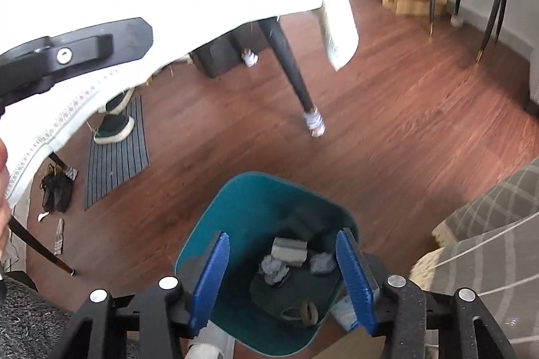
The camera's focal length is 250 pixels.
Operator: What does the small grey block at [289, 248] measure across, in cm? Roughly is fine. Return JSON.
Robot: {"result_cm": 8}
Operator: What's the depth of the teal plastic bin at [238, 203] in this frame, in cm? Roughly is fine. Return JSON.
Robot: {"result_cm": 42}
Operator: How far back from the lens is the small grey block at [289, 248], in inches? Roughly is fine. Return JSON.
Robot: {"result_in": 21}
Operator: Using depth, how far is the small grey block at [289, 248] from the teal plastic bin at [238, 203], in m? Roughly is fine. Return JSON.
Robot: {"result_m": 0.18}
